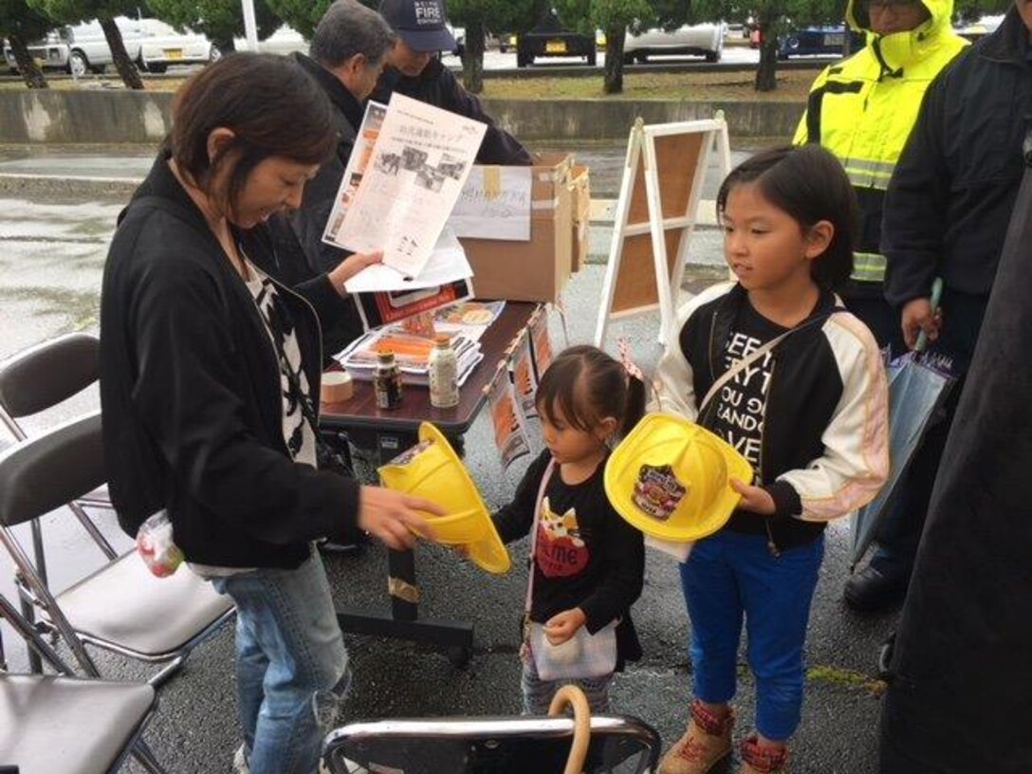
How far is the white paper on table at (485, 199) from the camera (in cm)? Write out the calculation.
Edge pixels: (449, 219), (531, 219)
Real size: about 28.1 cm
Size in pixels = 531 - 449 = 82 px
Focal length: about 870 px
Distance from the camera = focal length * real size / size in pixels = 870 * 28.1 / 82 = 298.1 cm
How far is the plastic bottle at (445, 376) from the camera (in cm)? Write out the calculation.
Edge pixels: (439, 333), (445, 409)
Real size: about 20.3 cm
Size in pixels = sqrt((445 - 439)^2 + (409 - 333)^2) = 76 px
Distance from the camera = focal length * real size / size in pixels = 870 * 20.3 / 76 = 232.4 cm
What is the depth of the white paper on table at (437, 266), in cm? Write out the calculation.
Edge pixels: (348, 293), (458, 239)
Real size: about 34.0 cm
Size in pixels = sqrt((458 - 348)^2 + (293 - 239)^2) = 123 px
Distance from the camera = focal length * real size / size in pixels = 870 * 34.0 / 123 = 240.5 cm
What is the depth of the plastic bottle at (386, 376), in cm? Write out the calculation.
Edge pixels: (383, 351), (391, 409)
Real size: about 15.9 cm
Size in pixels = sqrt((391 - 383)^2 + (409 - 351)^2) = 59 px
Distance from the camera = focal length * real size / size in pixels = 870 * 15.9 / 59 = 234.5 cm
